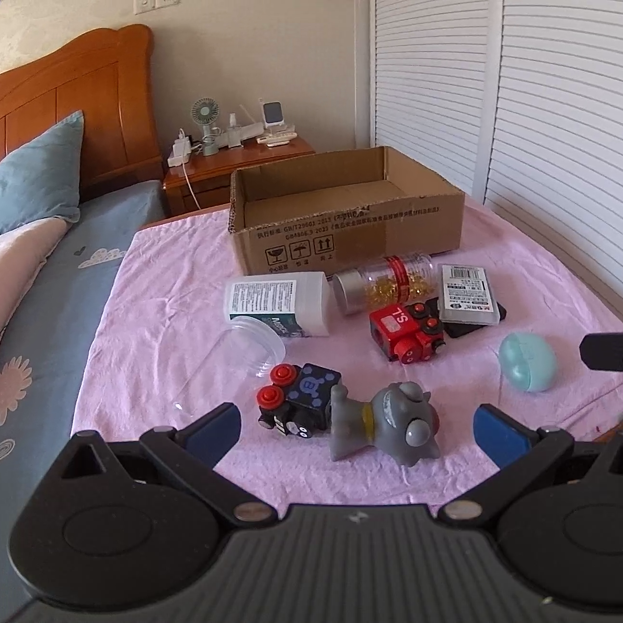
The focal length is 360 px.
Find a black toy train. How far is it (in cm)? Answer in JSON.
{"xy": [294, 405], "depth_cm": 23.6}
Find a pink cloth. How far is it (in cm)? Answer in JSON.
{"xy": [158, 338], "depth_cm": 32.1}
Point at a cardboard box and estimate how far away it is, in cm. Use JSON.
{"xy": [331, 213], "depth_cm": 33.1}
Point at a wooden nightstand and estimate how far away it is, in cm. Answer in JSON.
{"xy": [208, 174], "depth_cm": 92.1}
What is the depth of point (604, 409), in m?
0.238
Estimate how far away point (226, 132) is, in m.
1.065
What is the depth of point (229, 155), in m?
1.023
